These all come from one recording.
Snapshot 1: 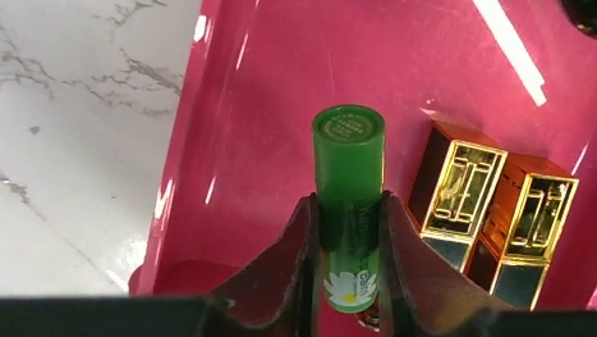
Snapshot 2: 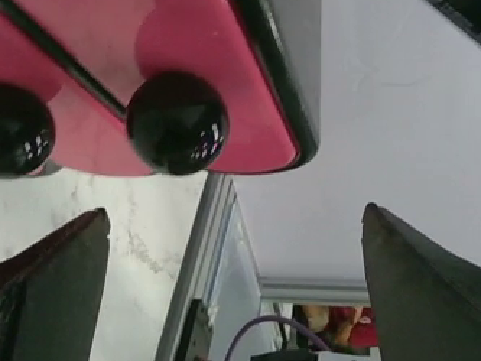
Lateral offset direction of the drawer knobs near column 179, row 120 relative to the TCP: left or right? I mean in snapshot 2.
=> Left, no doubt.
